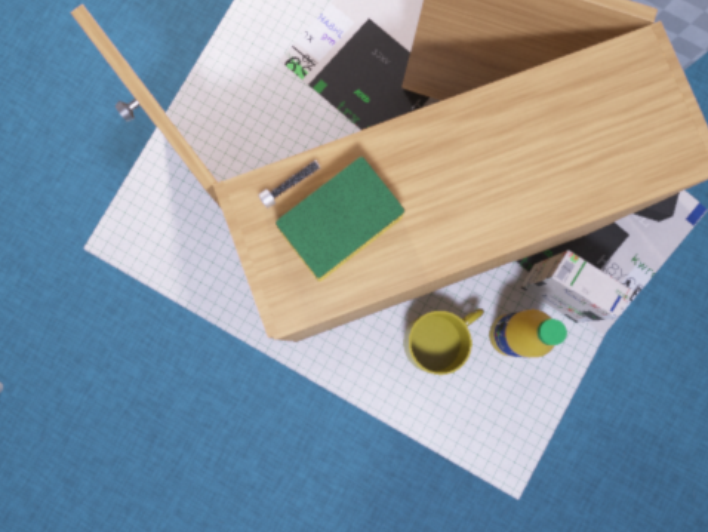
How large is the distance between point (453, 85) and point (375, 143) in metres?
0.386

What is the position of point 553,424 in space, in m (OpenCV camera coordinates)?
(0.276, 0.220, 1.129)

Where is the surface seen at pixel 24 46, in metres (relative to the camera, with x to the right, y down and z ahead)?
(-0.846, -0.563, 2.024)

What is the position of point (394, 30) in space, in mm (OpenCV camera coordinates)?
(60, -348, 1181)

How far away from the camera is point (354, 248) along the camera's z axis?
698mm

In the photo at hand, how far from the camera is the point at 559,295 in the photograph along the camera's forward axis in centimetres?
104.6

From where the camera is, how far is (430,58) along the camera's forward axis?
3.370 feet

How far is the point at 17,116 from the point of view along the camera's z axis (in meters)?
2.005

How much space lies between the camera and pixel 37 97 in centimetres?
201.1

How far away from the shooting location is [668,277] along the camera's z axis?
199.7 centimetres

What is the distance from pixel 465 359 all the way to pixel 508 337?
0.070 meters

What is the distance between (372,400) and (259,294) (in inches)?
17.40

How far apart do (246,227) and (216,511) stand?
135.3cm

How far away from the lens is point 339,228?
0.700 m

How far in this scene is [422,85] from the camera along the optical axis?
3.710 feet

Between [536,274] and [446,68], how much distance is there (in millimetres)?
298

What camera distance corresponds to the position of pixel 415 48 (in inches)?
39.74
